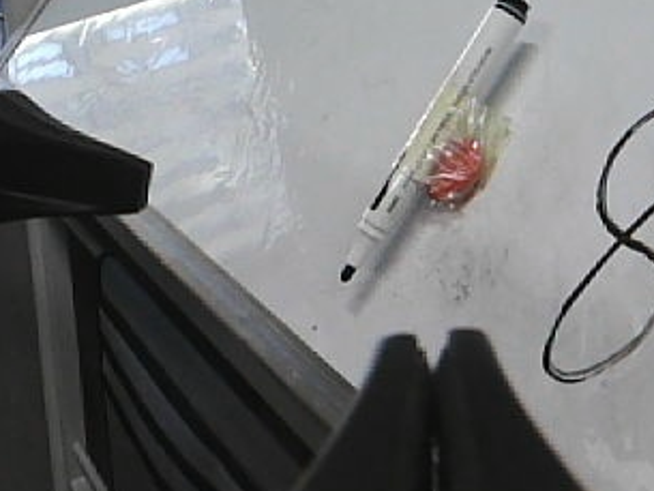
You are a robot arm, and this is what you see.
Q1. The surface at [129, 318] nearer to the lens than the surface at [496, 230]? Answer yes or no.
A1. No

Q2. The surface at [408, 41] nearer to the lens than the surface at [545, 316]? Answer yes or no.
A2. No

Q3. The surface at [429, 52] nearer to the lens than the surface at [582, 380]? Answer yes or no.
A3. No

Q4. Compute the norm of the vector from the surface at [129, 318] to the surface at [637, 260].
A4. 20.7 inches

